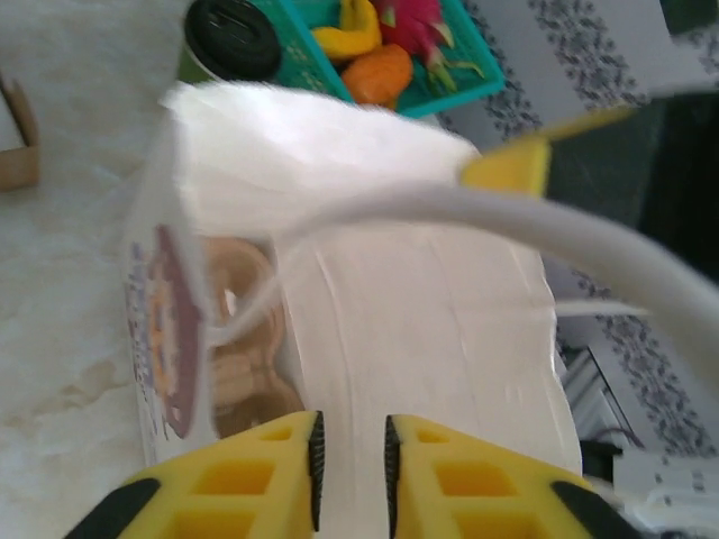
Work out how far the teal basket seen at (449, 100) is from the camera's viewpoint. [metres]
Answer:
About 0.564 meters from the camera.
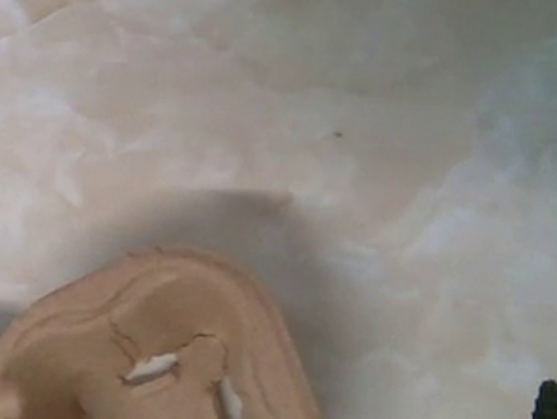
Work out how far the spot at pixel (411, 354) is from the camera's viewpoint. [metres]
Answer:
About 0.266 meters from the camera.
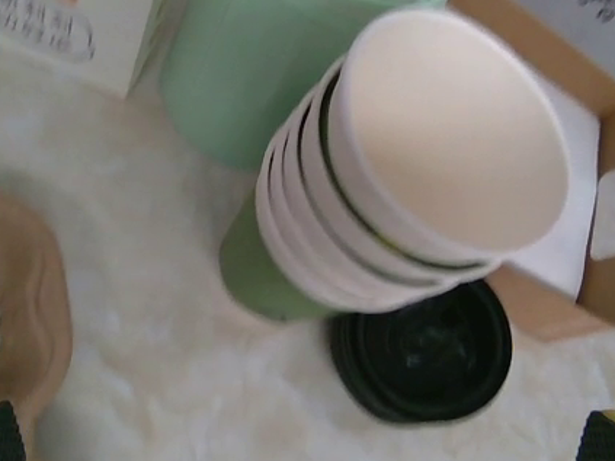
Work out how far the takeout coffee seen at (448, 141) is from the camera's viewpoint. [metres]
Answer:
About 0.202 meters from the camera.
